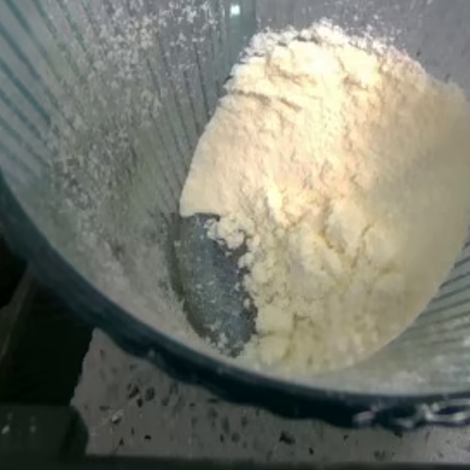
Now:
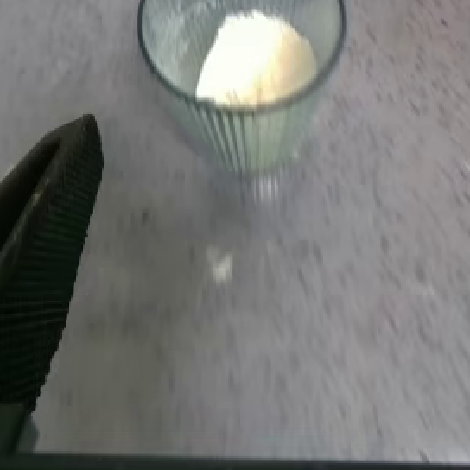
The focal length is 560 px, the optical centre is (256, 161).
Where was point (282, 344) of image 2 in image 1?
out of view
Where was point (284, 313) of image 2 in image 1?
out of view
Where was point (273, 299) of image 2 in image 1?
out of view
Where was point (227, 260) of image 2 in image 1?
out of view
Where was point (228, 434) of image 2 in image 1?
out of view
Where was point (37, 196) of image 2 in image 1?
on the gripper
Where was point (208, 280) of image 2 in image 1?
out of view
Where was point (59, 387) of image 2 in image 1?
out of view
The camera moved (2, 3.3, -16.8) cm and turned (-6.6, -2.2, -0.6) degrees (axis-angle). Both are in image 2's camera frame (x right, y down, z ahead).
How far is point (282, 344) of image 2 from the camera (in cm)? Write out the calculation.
Same point in image 1: out of view, so can't triangulate
Depth ≈ 28.7 cm
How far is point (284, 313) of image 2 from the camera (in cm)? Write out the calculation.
Same point in image 1: out of view, so can't triangulate
Depth ≈ 29.1 cm
